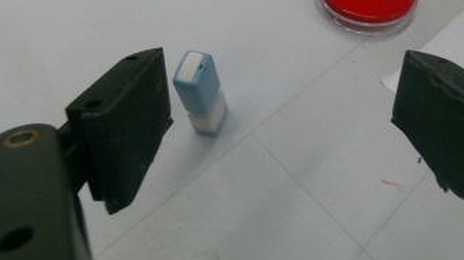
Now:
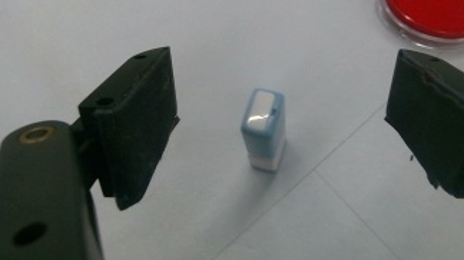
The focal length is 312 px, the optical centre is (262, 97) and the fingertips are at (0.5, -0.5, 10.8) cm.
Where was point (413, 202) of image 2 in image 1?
[335, 158]
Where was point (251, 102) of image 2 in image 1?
[182, 60]
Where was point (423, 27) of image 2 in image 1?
[354, 15]
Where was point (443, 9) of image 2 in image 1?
out of view
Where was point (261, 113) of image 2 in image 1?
[190, 68]
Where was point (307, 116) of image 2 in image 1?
[247, 89]
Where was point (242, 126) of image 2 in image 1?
[173, 79]
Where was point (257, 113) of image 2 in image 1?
[186, 68]
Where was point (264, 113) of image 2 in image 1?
[192, 68]
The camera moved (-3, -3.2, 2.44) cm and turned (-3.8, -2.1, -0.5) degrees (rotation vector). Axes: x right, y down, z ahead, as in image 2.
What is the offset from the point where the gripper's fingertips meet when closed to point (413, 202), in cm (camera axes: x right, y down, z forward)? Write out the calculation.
Match in image 1: (335, 158)
Lens distortion: small
Without the rotation = (335, 158) rotated by (3.8, 2.1, 0.5) degrees = (346, 138)
Parallax in x = 346 − 413 = -67 px
Pixels from centre = 346 − 262 = 84 px
Depth = (focal length × move right − pixels from centre × move ahead) ÷ parallax = (312 × (-3) − 84 × 2.44) ÷ (-67) = (-936 − 204.96) ÷ (-67) = -1140.96 ÷ (-67) = 17.0 cm
Right of the camera = (x − centre x) × depth ÷ focal length = (413 − 262) × 17.0 ÷ 312 = 8.2 cm
Down from the camera = (y − centre y) × depth ÷ focal length = (202 − 97) × 17.0 ÷ 312 = 5.7 cm
Offset = (right, down, depth) − fingertips = (8.2, 5.7, 17.0) − (0.5, -0.5, 10.8) = (7.7, 6.2, 6.2) cm
Would closing now pinch that exact spot? no
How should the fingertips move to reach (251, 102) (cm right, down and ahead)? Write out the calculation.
Match in image 1: (182, 60)
Lens distortion: small
Without the rotation = (182, 60) rotated by (3.8, 2.1, 0.5) degrees = (194, 39)
Parallax in y = 39 − 102 = -63 px
Pixels from centre = 39 − 97 = -58 px
Depth = (focal length × move down − pixels from centre × move ahead) ÷ parallax = (312 × (-3.2) − (-58) × 2.44) ÷ (-63) = (-998.4 − (-141.52)) ÷ (-63) = -856.88 ÷ (-63) = 13.6 cm
Right of the camera = (x − centre x) × depth ÷ focal length = (251 − 262) × 13.6 ÷ 312 = -0.5 cm
Down from the camera = (y − centre y) × depth ÷ focal length = (102 − 97) × 13.6 ÷ 312 = 0.2 cm
Offset = (right, down, depth) − fingertips = (-0.5, 0.2, 13.6) − (0.5, -0.5, 10.8) = (-1.0, 0.7, 2.8) cm
Would closing now pinch that exact spot? no
